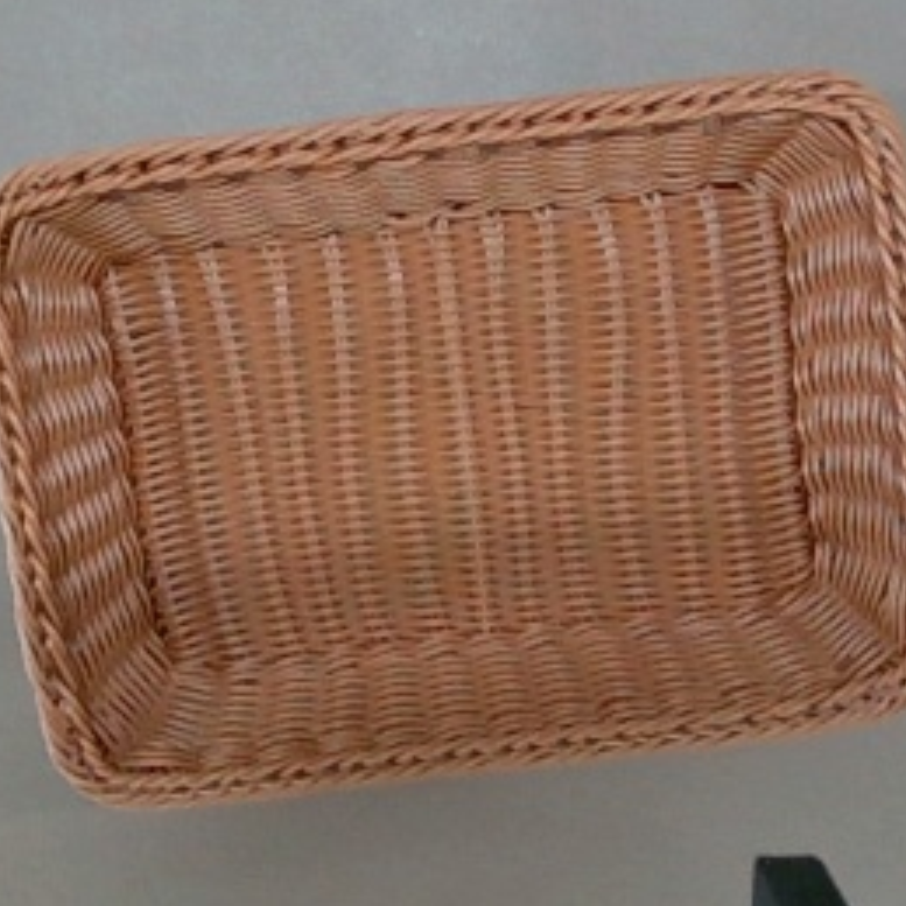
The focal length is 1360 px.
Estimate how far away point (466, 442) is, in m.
0.548
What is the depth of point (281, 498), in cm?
55.0
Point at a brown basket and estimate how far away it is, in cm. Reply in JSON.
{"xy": [442, 439], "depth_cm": 54.7}
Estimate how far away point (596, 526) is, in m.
0.555
